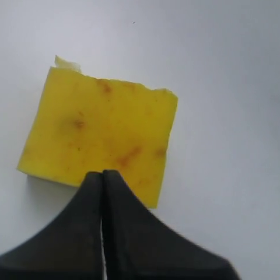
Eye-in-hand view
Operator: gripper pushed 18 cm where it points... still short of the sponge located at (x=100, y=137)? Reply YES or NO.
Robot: NO.
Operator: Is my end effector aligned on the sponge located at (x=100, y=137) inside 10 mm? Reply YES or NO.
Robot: NO.
